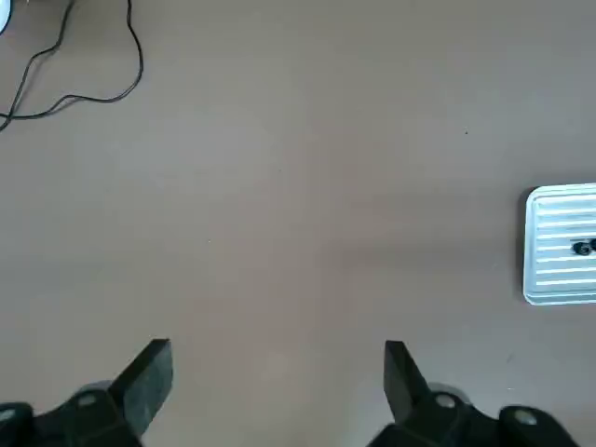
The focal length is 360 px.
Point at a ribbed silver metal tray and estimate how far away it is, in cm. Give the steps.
Pixel: (560, 277)
Edge pixels: (559, 185), (559, 304)
Apparent size = 304 - 185 = 119 px
Actual size ≈ 19.7 cm
Distance = focal length · actual size / apparent size = 360 · 19.7 / 119 = 59.6 cm
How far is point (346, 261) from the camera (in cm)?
60.8
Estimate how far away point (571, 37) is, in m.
0.541
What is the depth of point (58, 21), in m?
0.559
